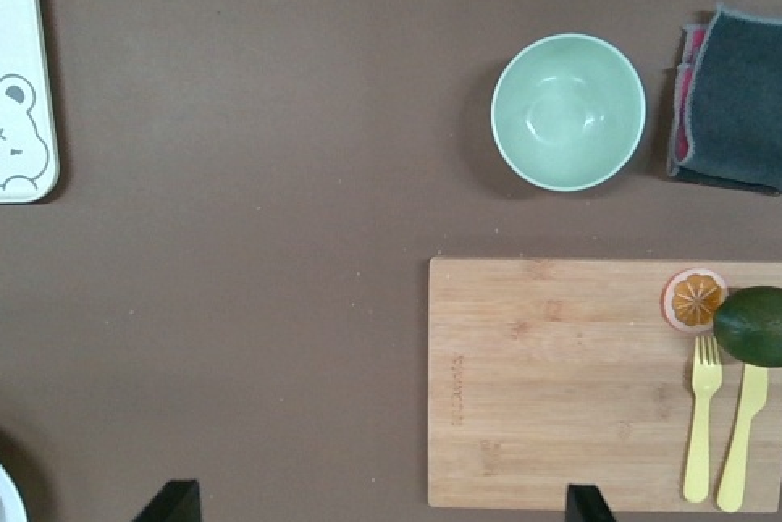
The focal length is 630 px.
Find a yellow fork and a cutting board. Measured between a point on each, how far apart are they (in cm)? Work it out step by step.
Yellow fork: at (705, 357), depth ≈ 55.0 cm
Cutting board: at (558, 366), depth ≈ 56.3 cm
Offset in the image plane ≈ 12.8 cm
Depth offset = 56.3 - 55.0 = 1.3 cm
Distance = √(offset in the image plane² + depth offset²) = √(12.8² + 1.3²) = 12.9 cm
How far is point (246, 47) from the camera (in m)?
0.54
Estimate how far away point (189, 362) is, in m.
0.59
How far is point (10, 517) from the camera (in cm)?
59.0
